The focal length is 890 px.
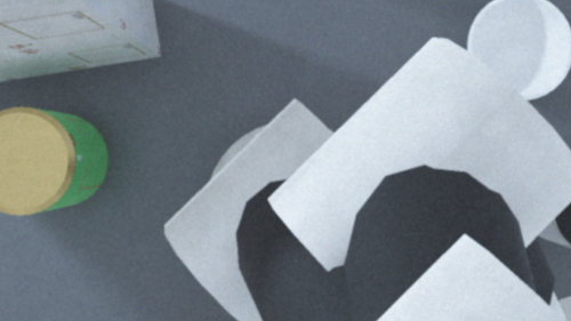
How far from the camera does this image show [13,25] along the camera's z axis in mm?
500

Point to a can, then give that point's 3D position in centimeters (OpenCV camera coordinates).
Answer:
(35,160), at (-16.9, 0.0, 61.3)

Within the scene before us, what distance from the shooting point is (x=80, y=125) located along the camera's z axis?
67.5cm

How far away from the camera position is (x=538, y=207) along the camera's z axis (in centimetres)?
37.8

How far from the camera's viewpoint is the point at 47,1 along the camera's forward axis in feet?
1.480

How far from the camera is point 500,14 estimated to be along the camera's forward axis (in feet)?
2.313

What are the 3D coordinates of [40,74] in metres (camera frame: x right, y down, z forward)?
(-0.196, -0.069, 0.719)

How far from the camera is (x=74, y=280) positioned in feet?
2.376

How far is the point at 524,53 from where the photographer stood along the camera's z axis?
0.711 meters

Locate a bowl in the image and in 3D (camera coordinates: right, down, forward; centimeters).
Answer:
(523,42), at (19.5, -9.6, 71.1)

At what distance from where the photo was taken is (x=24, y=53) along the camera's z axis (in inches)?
23.63
